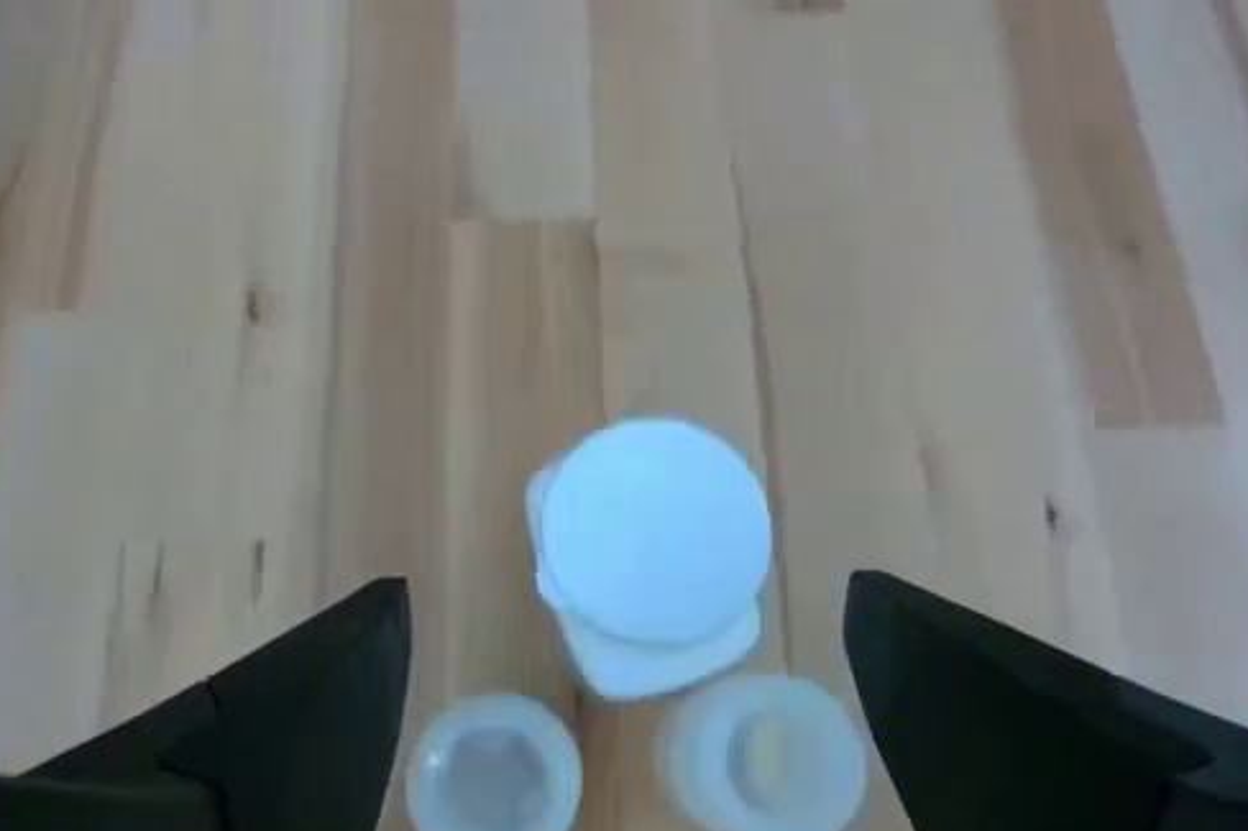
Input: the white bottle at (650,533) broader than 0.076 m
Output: No
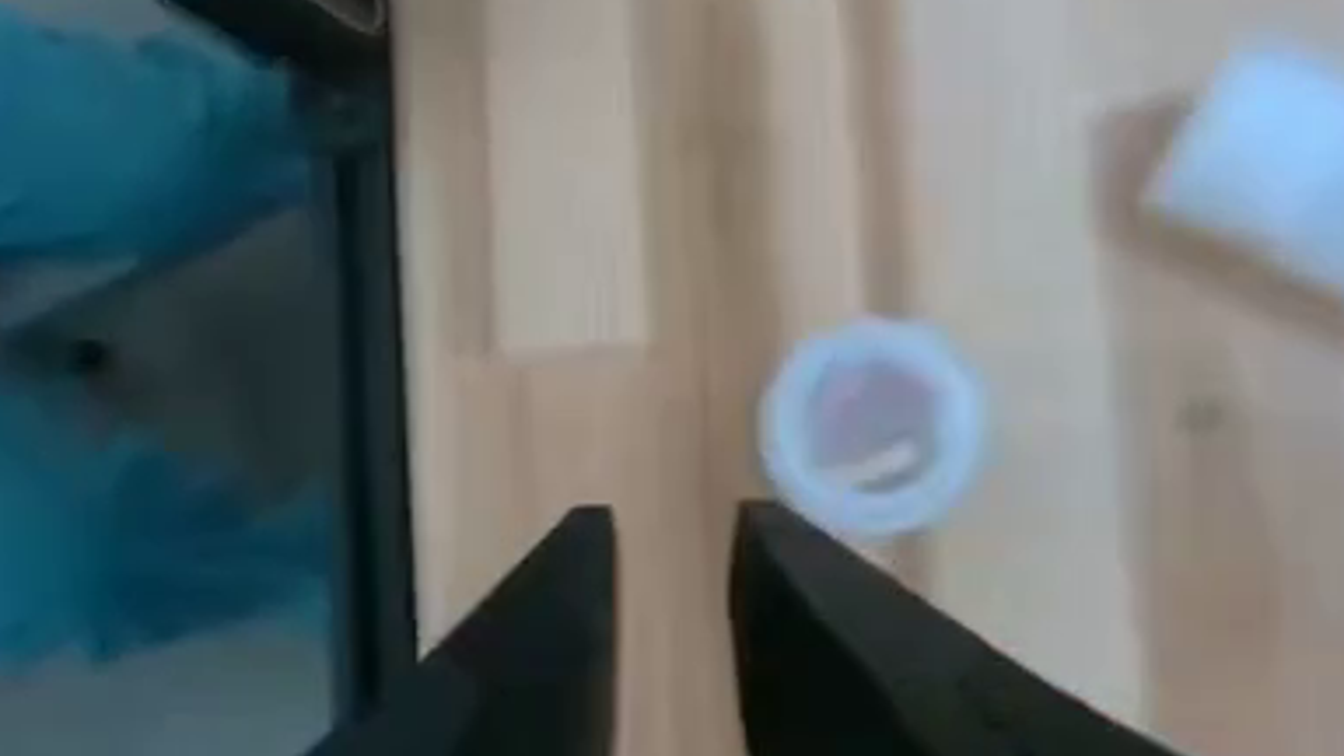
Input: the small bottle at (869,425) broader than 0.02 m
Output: Yes
